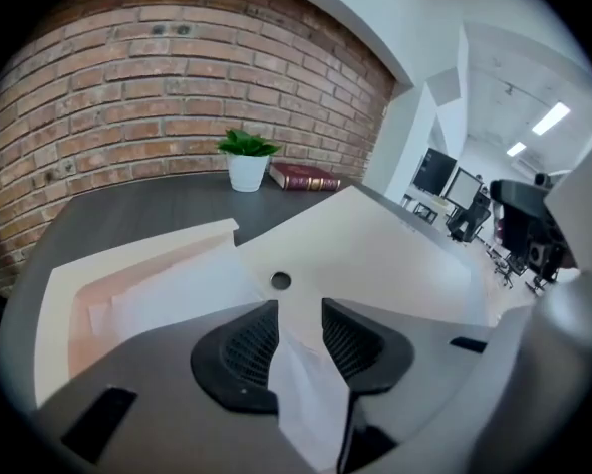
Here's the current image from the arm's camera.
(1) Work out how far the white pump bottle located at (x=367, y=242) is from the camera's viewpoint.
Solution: Not in view
